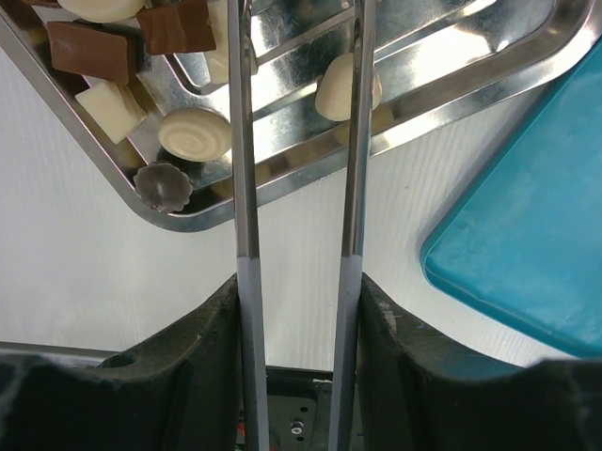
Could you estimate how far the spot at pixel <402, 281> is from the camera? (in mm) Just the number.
263
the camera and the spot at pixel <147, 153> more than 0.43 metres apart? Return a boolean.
false
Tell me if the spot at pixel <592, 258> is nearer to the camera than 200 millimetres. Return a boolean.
false
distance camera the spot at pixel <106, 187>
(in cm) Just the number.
24.0
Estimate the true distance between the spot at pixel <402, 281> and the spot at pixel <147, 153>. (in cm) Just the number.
17.3
